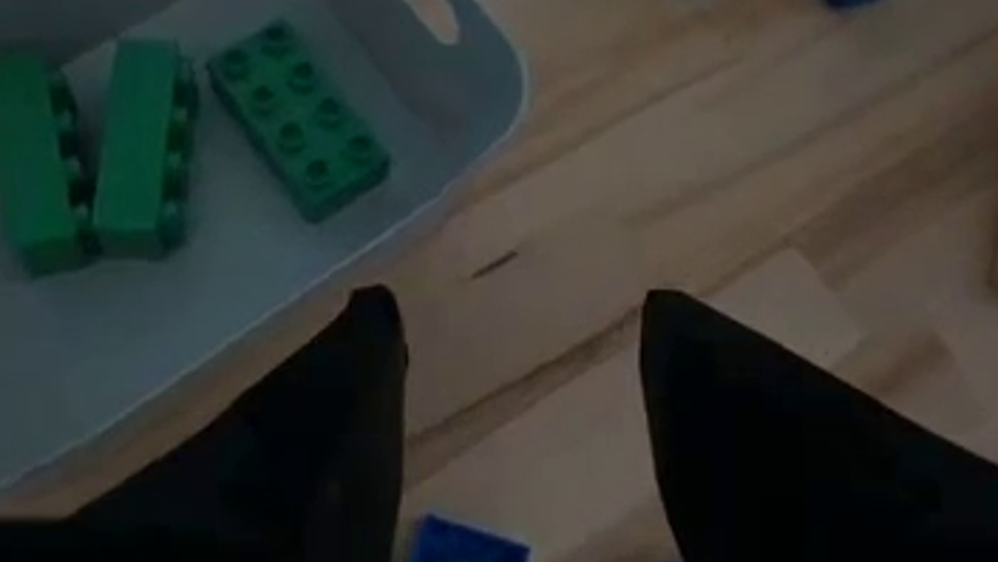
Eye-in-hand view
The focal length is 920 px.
How far laterally do the gripper fingers have to travel to be aligned with the white bin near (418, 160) in centimeters?
Answer: left: 2.2
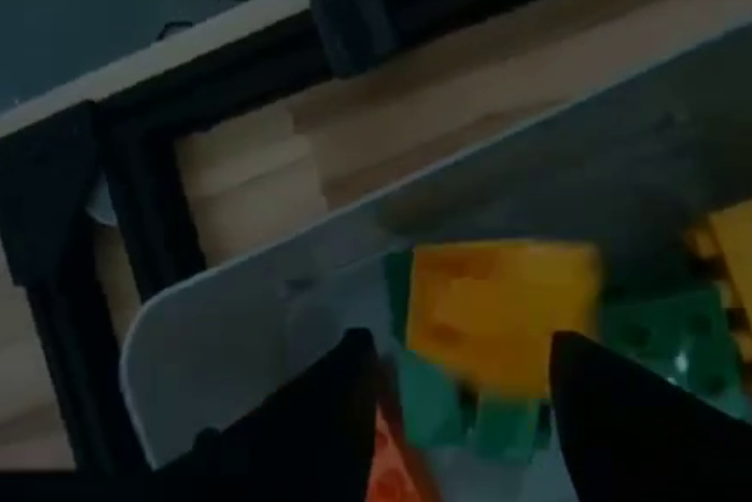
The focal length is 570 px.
How far laterally do the gripper fingers have to travel to be aligned with the yellow brick near (495, 310) in centimeters?
Answer: right: 1.0
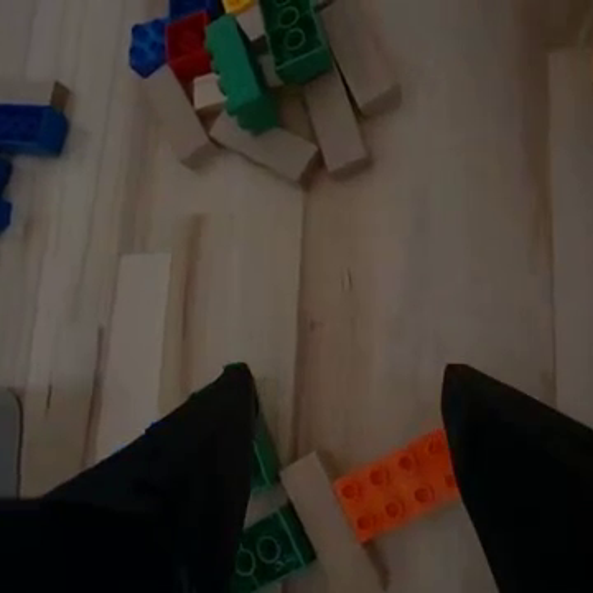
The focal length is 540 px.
How far laterally do the gripper fingers have to travel to be aligned with the green brick near (264, 546) in centimeters?
Answer: left: 3.3
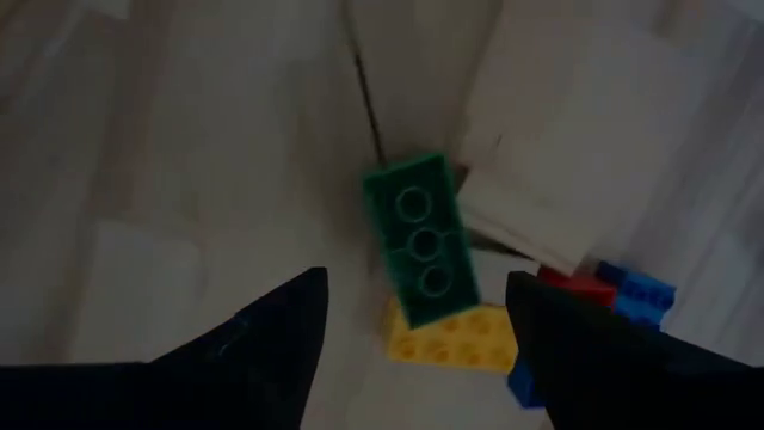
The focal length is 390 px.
How far laterally do the gripper fingers have to travel to be aligned with the yellow brick near (460, 338) in centimeters?
Answer: right: 2.4
